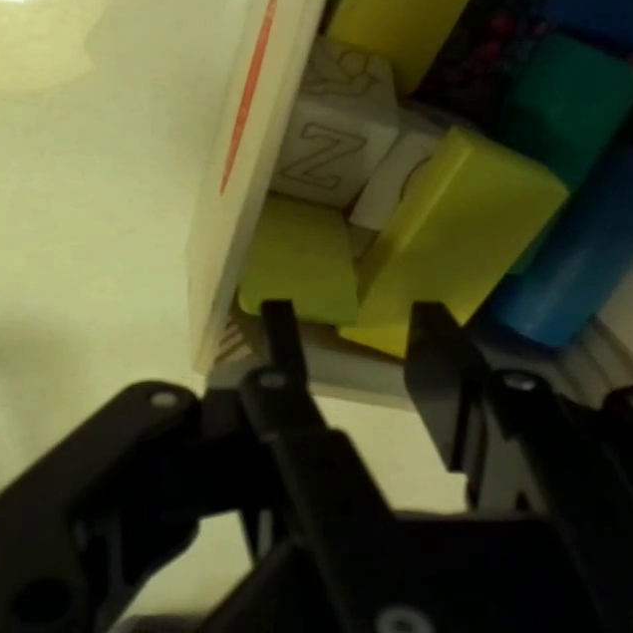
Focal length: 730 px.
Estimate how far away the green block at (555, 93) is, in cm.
17.4
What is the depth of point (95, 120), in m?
0.21
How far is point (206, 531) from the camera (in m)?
0.30
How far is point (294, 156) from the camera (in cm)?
17.5
